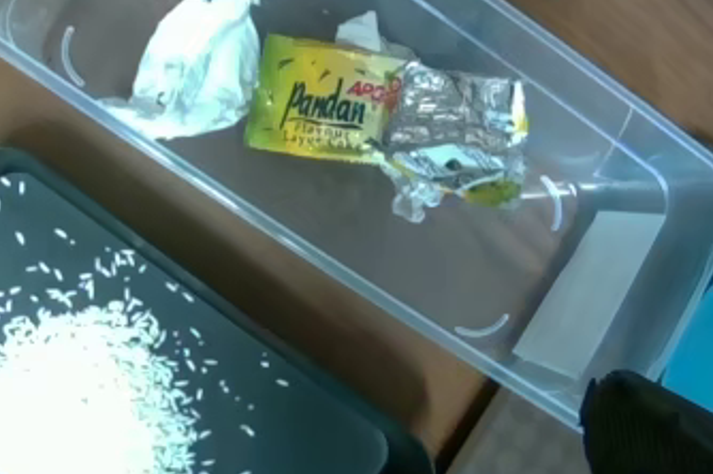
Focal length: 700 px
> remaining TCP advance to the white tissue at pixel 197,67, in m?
roughly 0.242 m
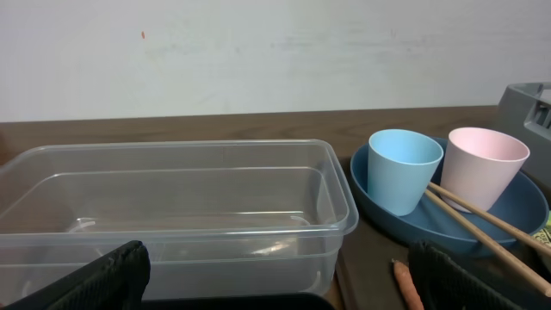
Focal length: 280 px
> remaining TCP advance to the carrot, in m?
roughly 0.107 m
